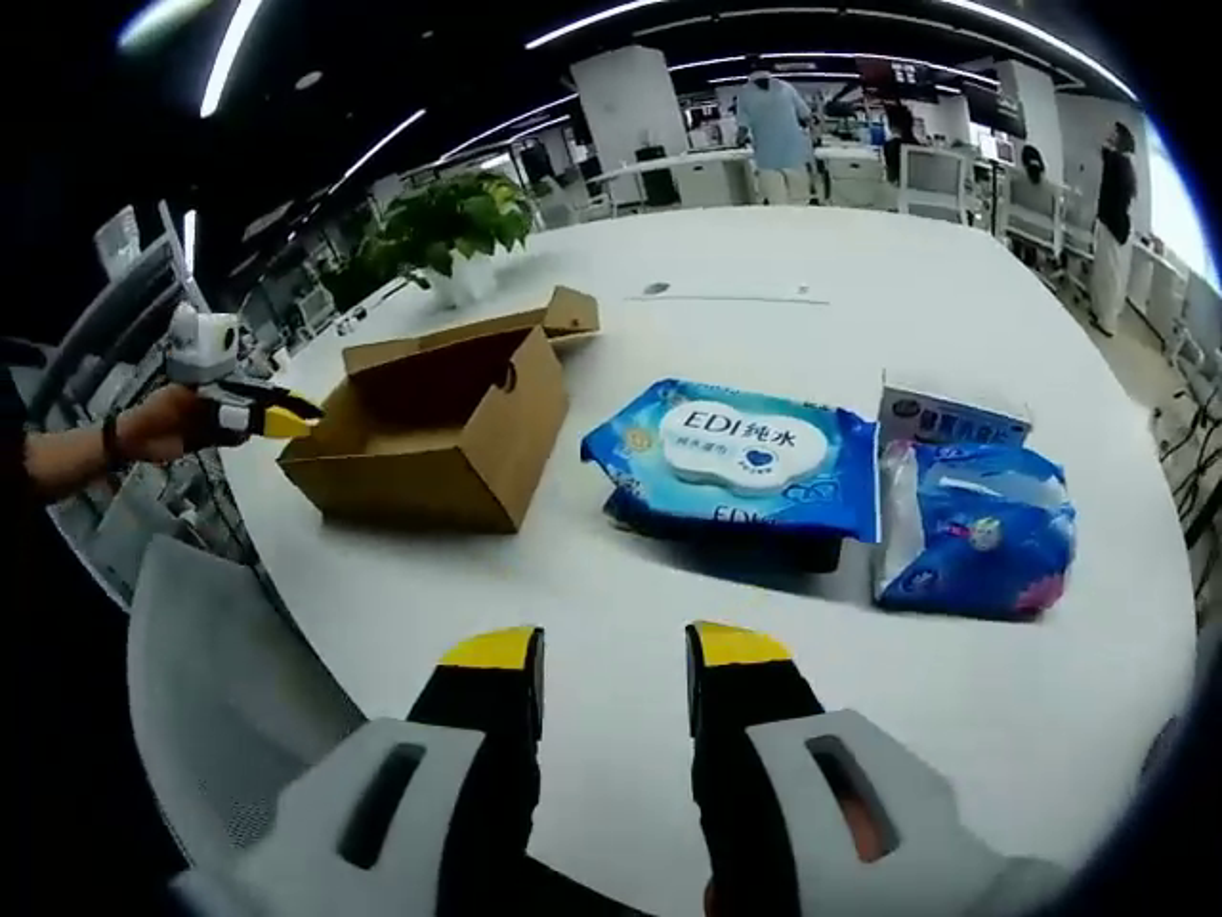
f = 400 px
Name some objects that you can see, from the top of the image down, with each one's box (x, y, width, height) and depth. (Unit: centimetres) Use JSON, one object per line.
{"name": "green potted plant", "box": [376, 172, 155, 134], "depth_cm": 63.6}
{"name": "gray office chair", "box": [537, 176, 42, 53], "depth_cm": 414.9}
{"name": "gray office chair", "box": [296, 285, 42, 53], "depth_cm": 374.6}
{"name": "brown cardboard box", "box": [279, 287, 321, 244], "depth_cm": 41.4}
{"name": "blue wet wipes pack", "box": [580, 378, 298, 165], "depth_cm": 23.9}

